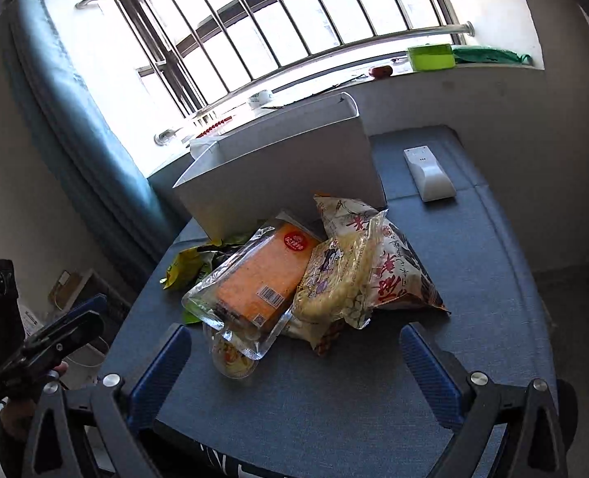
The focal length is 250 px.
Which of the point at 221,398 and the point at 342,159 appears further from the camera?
the point at 342,159

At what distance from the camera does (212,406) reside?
0.191m

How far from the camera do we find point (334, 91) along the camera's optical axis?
0.457m

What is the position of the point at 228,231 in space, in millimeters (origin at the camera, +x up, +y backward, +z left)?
(12, -392, 104)

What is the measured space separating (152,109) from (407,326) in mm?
1139

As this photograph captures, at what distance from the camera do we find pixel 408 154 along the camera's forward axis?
350mm

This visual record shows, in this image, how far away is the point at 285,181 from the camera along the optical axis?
304 mm

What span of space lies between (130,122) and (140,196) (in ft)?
1.129

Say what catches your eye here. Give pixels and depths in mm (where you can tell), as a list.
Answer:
- white printed bag (395, 266): 166 mm
- green tub (429, 55)
- white remote (428, 171): 273 mm

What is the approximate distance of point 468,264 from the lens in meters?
0.192

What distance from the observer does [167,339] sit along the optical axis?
8.8 cm

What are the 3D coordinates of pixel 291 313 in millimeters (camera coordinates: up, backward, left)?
(-63, -210, 3)

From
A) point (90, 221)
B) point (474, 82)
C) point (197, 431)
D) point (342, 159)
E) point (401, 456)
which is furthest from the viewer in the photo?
point (90, 221)

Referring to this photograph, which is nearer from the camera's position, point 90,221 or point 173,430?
point 173,430

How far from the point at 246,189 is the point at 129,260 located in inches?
28.91

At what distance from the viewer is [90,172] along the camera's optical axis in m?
0.569

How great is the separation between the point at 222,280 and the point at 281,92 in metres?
0.930

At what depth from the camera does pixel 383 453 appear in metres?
0.114
